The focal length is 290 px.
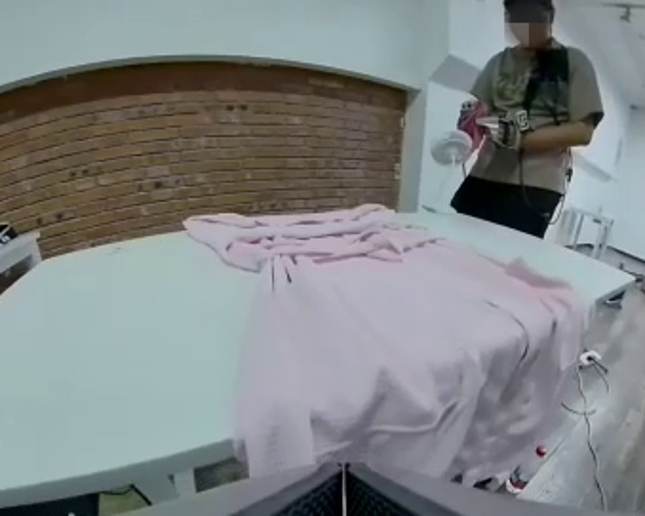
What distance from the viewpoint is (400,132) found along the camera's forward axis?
1927 mm

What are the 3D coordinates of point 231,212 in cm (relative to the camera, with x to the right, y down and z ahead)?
(-49.2, -25.6, 156.5)

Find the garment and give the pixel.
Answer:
(379, 343)

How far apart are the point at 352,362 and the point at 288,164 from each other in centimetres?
159.3

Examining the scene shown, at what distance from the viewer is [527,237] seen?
0.685 m

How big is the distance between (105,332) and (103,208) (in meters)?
1.368

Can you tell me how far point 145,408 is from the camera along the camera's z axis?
142 mm

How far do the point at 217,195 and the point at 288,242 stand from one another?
3.920 ft

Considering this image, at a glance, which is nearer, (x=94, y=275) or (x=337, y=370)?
(x=337, y=370)

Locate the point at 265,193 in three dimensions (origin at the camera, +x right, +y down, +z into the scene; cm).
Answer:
(-31.6, -36.5, 162.7)

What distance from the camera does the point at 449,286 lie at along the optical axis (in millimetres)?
305

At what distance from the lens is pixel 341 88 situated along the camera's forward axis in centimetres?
165.7

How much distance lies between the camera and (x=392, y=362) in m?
0.180

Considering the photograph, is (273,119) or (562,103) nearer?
(562,103)

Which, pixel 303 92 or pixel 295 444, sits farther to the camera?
pixel 303 92

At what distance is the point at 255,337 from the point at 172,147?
4.781 ft

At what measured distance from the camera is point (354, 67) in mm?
1529

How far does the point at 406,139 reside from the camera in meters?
1.924
